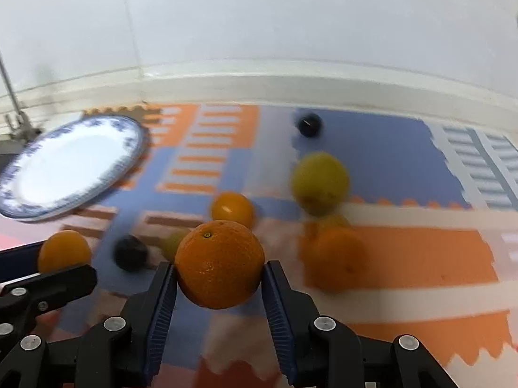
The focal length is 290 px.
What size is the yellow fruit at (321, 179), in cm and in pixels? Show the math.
Physical size ≈ 4.7 cm
Endpoints: (298, 204), (339, 162)
Apparent size = √((339 − 298)² + (204 − 162)²) = 59 px
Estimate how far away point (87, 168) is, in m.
0.33
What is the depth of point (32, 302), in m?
0.11
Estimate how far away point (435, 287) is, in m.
0.16
